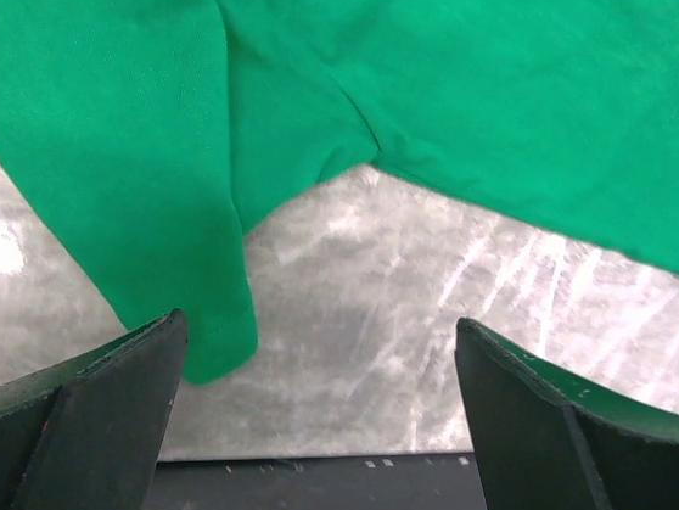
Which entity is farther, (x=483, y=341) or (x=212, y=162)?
(x=212, y=162)

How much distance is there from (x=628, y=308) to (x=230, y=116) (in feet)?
0.92

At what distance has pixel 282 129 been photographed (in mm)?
181

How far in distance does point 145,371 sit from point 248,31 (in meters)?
0.12

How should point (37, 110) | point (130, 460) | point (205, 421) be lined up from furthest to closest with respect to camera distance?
point (205, 421), point (37, 110), point (130, 460)

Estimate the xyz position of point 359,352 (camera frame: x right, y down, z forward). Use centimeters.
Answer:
(1.0, 4.6, 22.4)

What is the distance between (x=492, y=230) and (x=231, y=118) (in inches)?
5.64

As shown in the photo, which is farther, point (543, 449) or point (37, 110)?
point (37, 110)

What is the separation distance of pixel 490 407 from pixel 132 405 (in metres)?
0.08

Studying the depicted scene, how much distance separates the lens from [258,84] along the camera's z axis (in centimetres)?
17.5

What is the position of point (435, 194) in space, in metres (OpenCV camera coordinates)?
(0.045, -0.029, 0.226)

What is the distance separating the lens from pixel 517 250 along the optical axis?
256 mm

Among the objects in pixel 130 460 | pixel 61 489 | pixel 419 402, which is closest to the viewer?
pixel 61 489

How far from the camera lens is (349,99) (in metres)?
0.19

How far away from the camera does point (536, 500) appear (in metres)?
0.09

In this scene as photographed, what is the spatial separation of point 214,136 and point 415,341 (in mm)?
139

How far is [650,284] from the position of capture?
314 millimetres

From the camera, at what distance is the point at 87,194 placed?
0.15m

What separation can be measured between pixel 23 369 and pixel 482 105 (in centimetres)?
21.8

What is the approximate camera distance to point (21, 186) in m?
0.15

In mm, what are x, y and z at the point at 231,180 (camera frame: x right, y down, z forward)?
(-38, -26, 171)

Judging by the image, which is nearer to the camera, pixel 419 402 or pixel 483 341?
pixel 483 341

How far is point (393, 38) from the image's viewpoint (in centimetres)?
19.8
